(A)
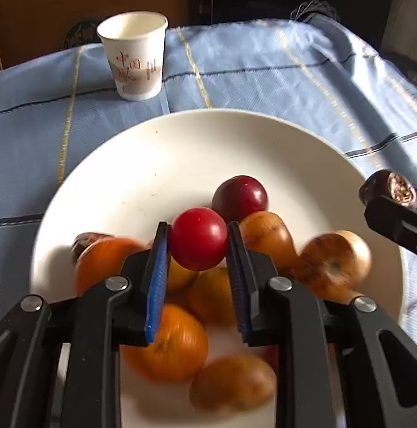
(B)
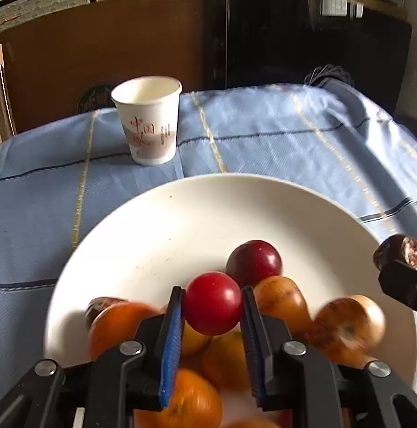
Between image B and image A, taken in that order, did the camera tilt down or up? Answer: Down.
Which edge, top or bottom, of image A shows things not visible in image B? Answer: Bottom.
